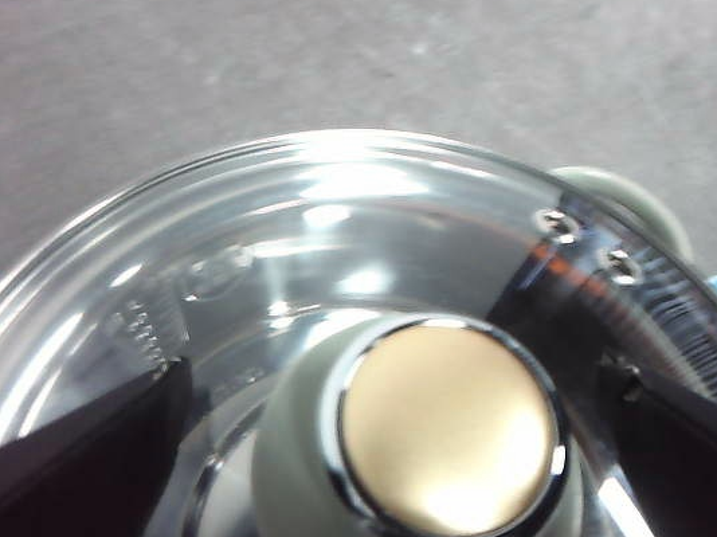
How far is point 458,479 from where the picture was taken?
11 centimetres

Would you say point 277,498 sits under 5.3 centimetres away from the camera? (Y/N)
N

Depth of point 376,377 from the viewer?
12 centimetres

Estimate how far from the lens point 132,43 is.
43 centimetres

